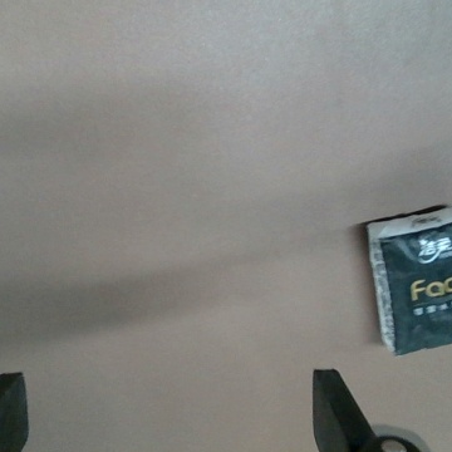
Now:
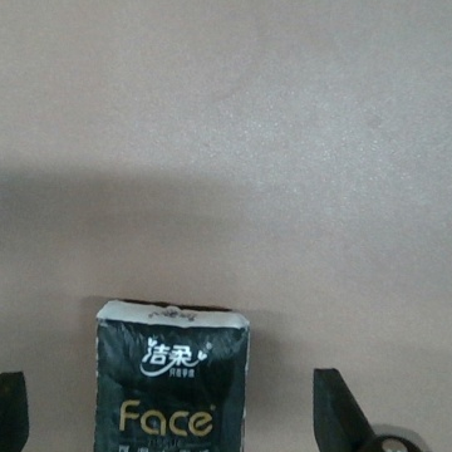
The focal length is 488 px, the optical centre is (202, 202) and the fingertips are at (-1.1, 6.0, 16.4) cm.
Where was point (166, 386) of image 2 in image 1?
[438, 265]
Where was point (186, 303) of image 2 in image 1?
[415, 209]
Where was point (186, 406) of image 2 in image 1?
out of view
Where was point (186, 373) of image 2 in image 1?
[449, 254]
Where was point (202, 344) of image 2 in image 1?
out of view
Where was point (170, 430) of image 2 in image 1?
[446, 290]
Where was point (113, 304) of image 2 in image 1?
[380, 226]
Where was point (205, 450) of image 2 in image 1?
out of view
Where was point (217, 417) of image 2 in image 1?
out of view
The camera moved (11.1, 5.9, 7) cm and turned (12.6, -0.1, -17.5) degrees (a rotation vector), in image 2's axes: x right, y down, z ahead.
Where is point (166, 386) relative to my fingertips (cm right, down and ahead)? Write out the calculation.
In image 1: (438, 265)
Lens distortion: small
Corrected for the turn = (438, 265) rotated by (-12.6, 0.1, 17.5) degrees = (407, 453)
Shift in x = 407 − 166 = 241 px
Pixels from centre = 407 − 202 = 205 px
Depth = (focal length × move right − pixels from centre × move ahead) ÷ shift = (488 × 11.1 − 205 × 7) ÷ 241 = (5416.8 − 1435) ÷ 241 = 3981.8 ÷ 241 = 16.5 cm
Right of the camera = (x − centre x) × depth ÷ focal length = (166 − 202) × 16.5 ÷ 488 = -1.2 cm
Down from the camera = (y − centre y) × depth ÷ focal length = (386 − 202) × 16.5 ÷ 488 = 6.2 cm
From the fingertips = (right, down, depth) − fingertips = (-1.2, 6.2, 16.5) − (-1.1, 6.0, 16.4) = (-0.1, 0.2, 0.1) cm
Between the fingers? yes
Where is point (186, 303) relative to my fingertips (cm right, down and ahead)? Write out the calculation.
In image 1: (415, 209)
Lens distortion: small
Corrected for the turn = (415, 209) rotated by (-12.6, 0.1, 17.5) degrees = (396, 385)
Shift in x = 396 − 186 = 210 px
Pixels from centre = 396 − 202 = 194 px
Depth = (focal length × move right − pixels from centre × move ahead) ÷ shift = (488 × 11.1 − 194 × 7) ÷ 210 = (5416.8 − 1358) ÷ 210 = 4058.8 ÷ 210 = 19.3 cm
Right of the camera = (x − centre x) × depth ÷ focal length = (186 − 202) × 19.3 ÷ 488 = -0.6 cm
Down from the camera = (y − centre y) × depth ÷ focal length = (303 − 202) × 19.3 ÷ 488 = 4.0 cm
From the fingertips = (right, down, depth) − fingertips = (-0.6, 4.0, 19.3) − (-1.1, 6.0, 16.4) = (0.5, -2.0, 2.9) cm
Between the fingers? no
